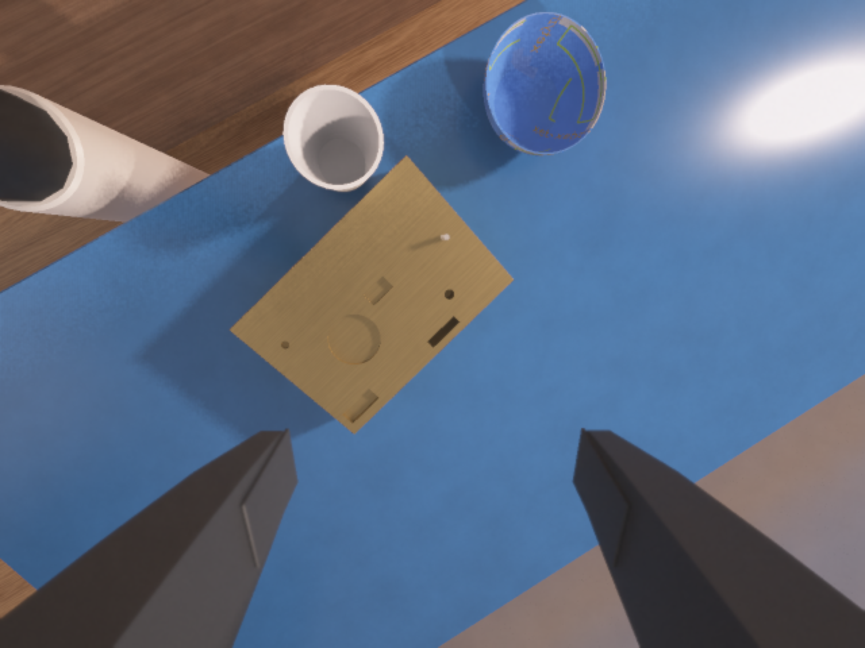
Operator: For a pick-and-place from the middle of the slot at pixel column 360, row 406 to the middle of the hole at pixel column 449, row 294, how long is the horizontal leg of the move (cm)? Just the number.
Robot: 12.7
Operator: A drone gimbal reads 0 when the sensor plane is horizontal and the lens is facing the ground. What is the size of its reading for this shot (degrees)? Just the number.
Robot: 15
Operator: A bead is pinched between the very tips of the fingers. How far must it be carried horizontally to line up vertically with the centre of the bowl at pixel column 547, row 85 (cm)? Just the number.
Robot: 23.0
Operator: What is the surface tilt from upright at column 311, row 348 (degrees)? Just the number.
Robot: 90
